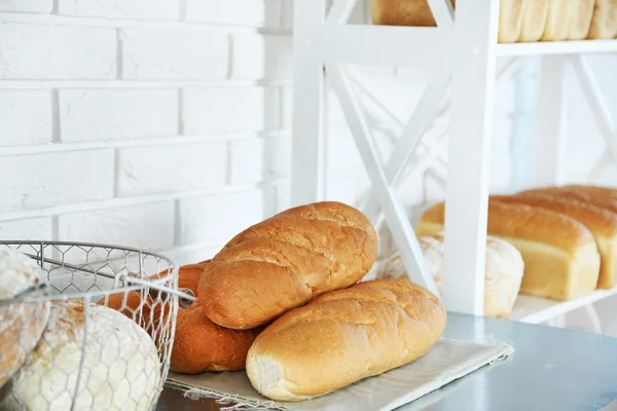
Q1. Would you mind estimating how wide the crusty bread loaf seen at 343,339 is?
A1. 0.10 meters

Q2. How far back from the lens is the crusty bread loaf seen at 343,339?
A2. 1.62 meters

